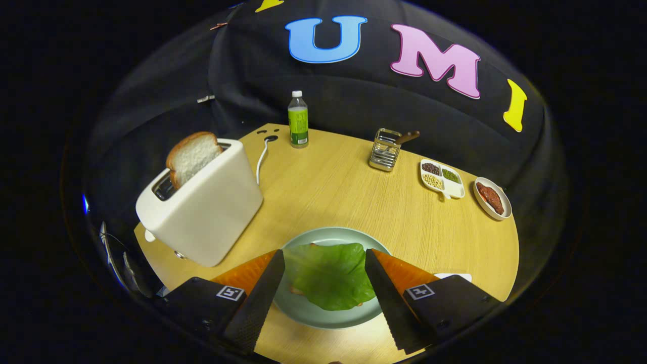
Prompt: Find the distance between the pale round plate at pixel (328, 233) and the round wooden table at pixel (328, 187).
Response: Roughly 158mm

Prompt: Nearer to camera: the green-labelled bottle at pixel (298, 120), or the pale round plate at pixel (328, 233)?
Response: The pale round plate

Prompt: What's the range from the camera to the white toaster at pixel (207, 212)?
Response: Roughly 187mm

Prompt: Of the round wooden table at pixel (328, 187) and the green lettuce leaf at pixel (328, 278), which lies nearer to the camera?
Response: The green lettuce leaf

Prompt: Could you estimate how far point (393, 179) is from the camera?
Response: Roughly 435mm

Prompt: Need the farther of point (380, 91) and point (220, 165) from the camera.
Response: Point (380, 91)

Prompt: Judging from the image, how far is point (217, 129) from the green lettuce leaf at pixel (328, 278)?
Response: Roughly 1005mm

Prompt: Is point (217, 129) more in the foreground than point (394, 281)? Yes or no?
Response: No

